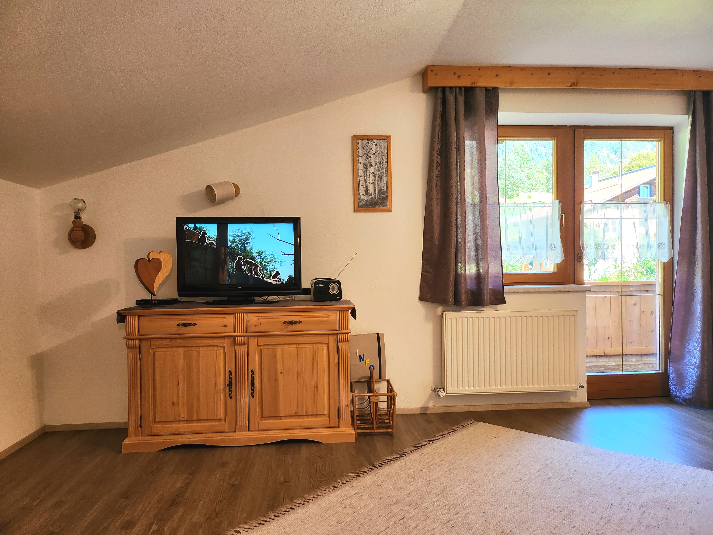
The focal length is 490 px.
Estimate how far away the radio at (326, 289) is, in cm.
348.6
